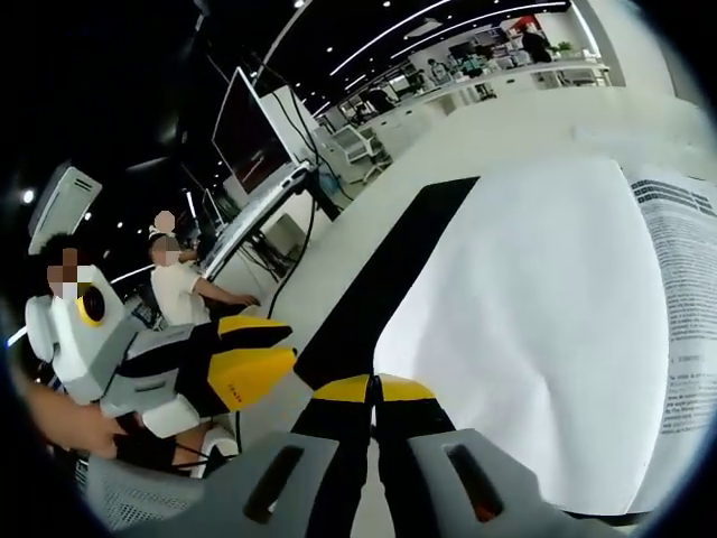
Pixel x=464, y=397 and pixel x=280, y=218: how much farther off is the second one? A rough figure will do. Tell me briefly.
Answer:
165cm.
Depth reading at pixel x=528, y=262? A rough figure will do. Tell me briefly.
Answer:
About 15cm from the camera.
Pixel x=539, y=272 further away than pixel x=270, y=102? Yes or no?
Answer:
No
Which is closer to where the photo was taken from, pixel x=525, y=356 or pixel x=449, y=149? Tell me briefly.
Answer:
Pixel x=525, y=356 sits closer.
